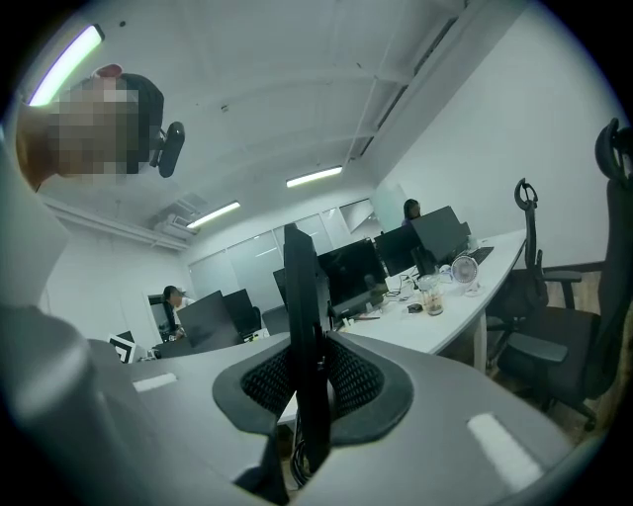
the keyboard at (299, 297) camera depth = 8.2 cm
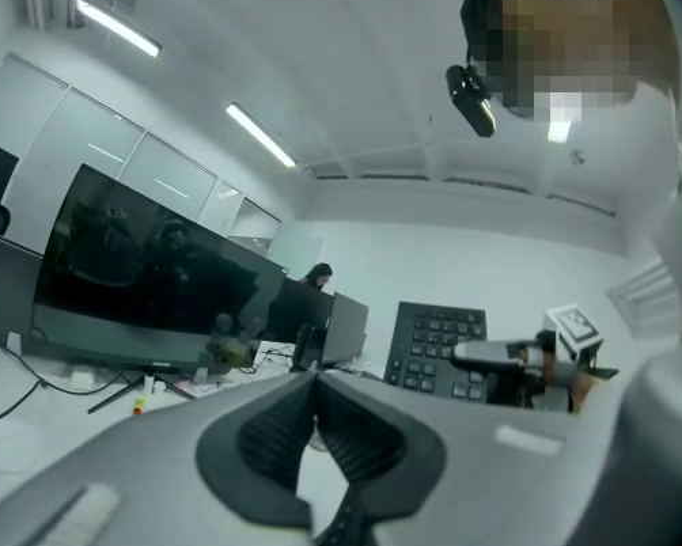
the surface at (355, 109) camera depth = 234.2 cm
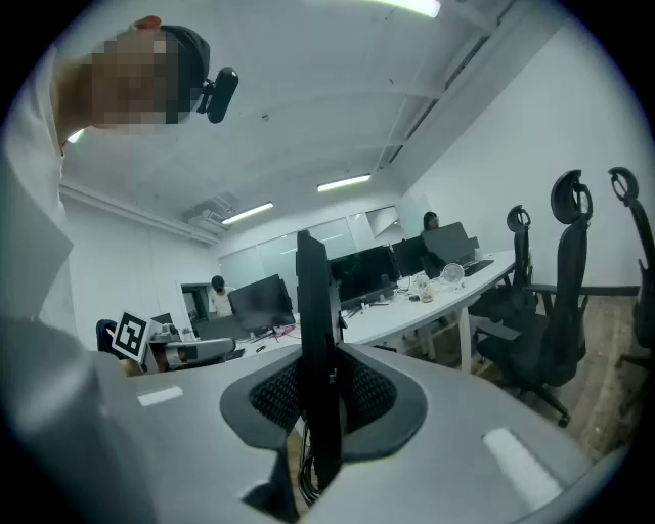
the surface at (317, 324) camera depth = 8.2 cm
